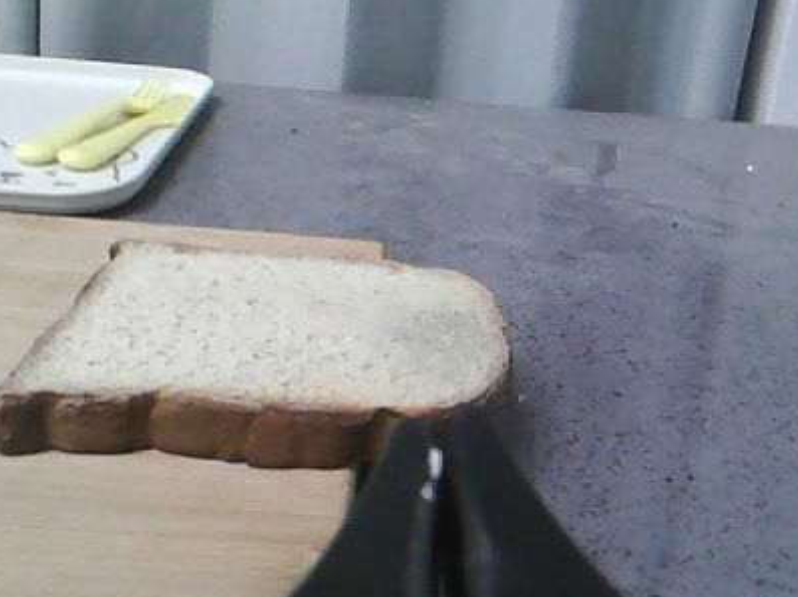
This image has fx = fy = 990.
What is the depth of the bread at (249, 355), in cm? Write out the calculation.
Actual span ≈ 13.7 cm
Edge pixels: (34, 345), (507, 368)
Apparent span = √((507 − 34)² + (368 − 345)²) = 474 px
Distance = focal length × actual span ÷ apparent span = 990 × 13.7 ÷ 474 = 28.6 cm
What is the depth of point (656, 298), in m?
0.43
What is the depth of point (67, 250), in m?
0.39
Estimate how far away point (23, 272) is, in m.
0.37
